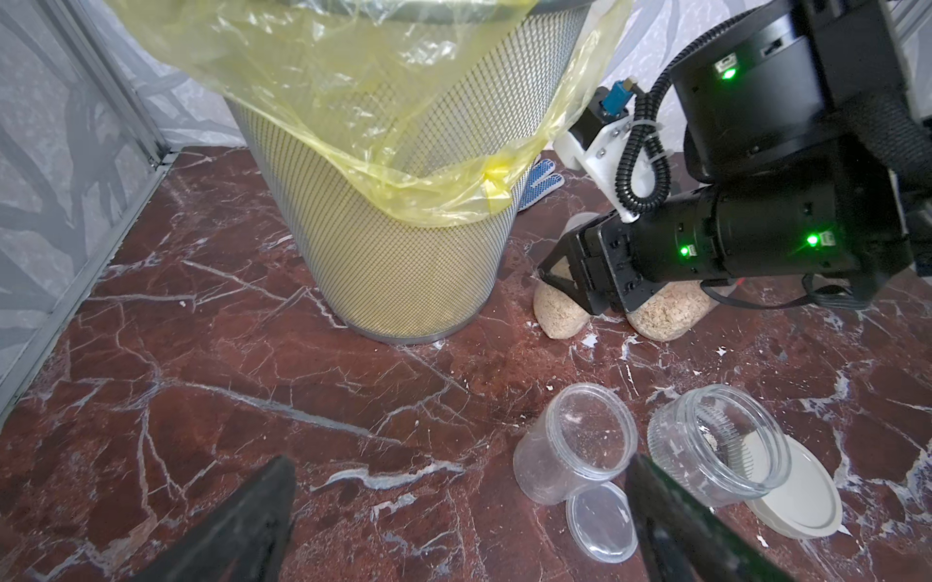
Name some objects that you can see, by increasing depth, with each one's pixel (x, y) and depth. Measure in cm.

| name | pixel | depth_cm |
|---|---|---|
| yellow plastic bag | [354, 82] | 13.1 |
| clear plastic jar | [586, 436] | 20.5 |
| mesh trash bin | [389, 279] | 26.0 |
| clear plastic lid | [600, 522] | 26.3 |
| white jar lid | [808, 505] | 28.0 |
| clear plastic jar | [718, 442] | 31.4 |
| blue white glove | [541, 180] | 53.7 |

